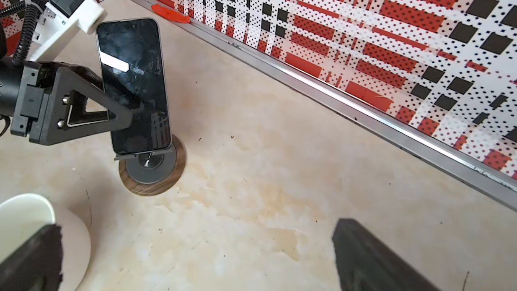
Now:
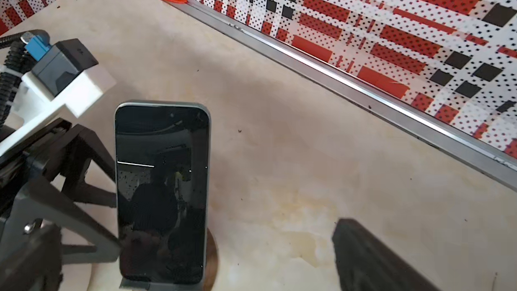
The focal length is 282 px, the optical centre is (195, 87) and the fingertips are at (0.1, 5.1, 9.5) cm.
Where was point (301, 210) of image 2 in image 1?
[285, 209]
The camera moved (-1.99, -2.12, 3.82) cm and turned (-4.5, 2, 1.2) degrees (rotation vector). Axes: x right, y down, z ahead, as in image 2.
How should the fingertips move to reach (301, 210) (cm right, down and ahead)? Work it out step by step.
Match in image 1: (285, 209)
Lens distortion: small
With the camera's turn undone = (285, 209) rotated by (4.5, -2, -1.2) degrees = (274, 181)
Disparity in y = 181 - 210 = -29 px
Pixels from centre = 181 - 87 = 94 px
Depth = (focal length × move down - pixels from centre × move ahead) / disparity = (282 × (-2.12) - 94 × 3.82) / (-29) = (-597.84 - 359.08) / (-29) = -956.92 / (-29) = 33.0 cm
Right of the camera ≈ 12.4 cm
Down from the camera ≈ 13.5 cm
From the fingertips = (right, down, depth) - fingertips = (12.4, 13.5, 33.0) - (0.1, 5.1, 9.5) = (12.3, 8.4, 23.5) cm
Would closing now pinch that exact spot? no
